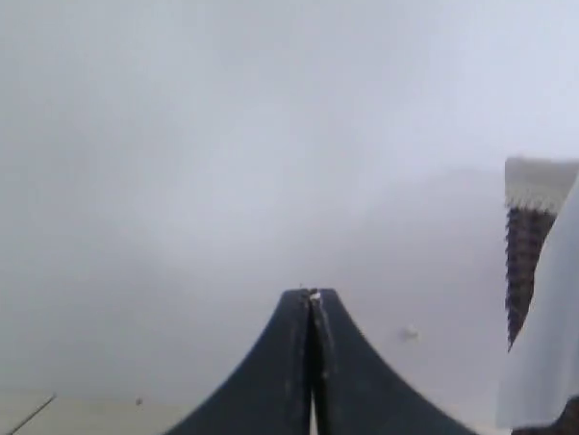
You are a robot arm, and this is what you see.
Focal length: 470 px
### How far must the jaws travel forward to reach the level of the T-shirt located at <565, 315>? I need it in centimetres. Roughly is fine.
Approximately 20 centimetres.

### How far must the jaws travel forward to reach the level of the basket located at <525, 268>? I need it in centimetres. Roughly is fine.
Approximately 32 centimetres.

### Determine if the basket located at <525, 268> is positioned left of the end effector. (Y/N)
N

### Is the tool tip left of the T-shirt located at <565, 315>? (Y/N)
Y

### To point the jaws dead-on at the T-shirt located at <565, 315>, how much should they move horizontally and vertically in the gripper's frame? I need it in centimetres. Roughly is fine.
Right 19 centimetres, down 13 centimetres.

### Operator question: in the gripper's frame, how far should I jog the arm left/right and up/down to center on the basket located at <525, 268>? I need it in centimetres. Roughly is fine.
Right 22 centimetres, down 16 centimetres.

